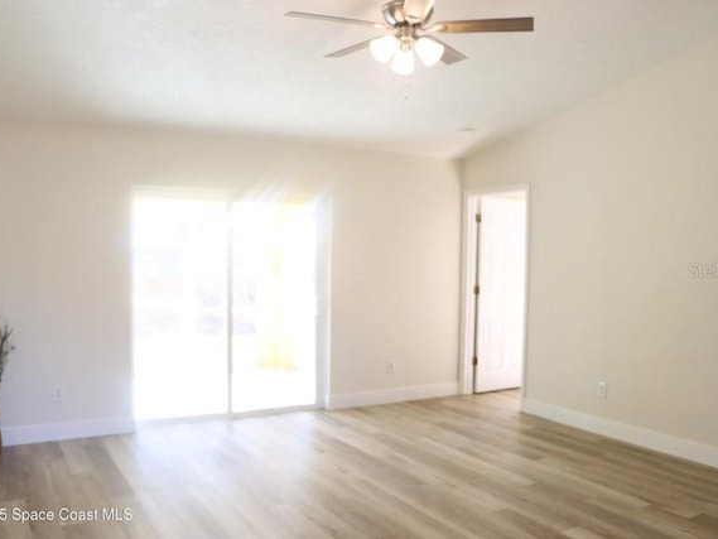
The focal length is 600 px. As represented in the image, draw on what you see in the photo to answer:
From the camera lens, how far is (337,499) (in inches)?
142

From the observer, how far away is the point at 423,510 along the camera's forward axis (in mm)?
3444

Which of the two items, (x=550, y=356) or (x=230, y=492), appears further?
(x=550, y=356)

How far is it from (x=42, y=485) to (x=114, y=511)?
722mm

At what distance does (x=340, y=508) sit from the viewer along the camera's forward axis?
3.47 metres

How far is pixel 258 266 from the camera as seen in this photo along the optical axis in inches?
220

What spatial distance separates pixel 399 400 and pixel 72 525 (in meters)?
3.50

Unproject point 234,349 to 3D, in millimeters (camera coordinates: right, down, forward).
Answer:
(-1136, 724, 5503)

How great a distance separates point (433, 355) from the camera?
639cm

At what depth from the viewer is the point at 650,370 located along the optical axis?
4.68 meters

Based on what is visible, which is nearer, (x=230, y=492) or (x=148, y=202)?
(x=230, y=492)

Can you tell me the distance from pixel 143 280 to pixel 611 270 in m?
3.93

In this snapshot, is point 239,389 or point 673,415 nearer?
point 673,415

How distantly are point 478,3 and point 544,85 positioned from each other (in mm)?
1496

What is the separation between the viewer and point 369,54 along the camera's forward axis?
156 inches

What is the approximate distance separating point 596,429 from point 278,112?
12.2ft

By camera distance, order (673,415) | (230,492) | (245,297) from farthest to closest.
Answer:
1. (245,297)
2. (673,415)
3. (230,492)

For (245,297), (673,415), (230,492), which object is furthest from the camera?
(245,297)

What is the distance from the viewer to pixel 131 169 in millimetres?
4924

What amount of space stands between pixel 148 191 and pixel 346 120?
1756 millimetres

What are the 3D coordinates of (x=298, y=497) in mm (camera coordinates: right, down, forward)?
(-361, 1365, 3609)

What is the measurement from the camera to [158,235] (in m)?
5.16

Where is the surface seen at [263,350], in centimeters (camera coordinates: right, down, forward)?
(-95, 80, 601)
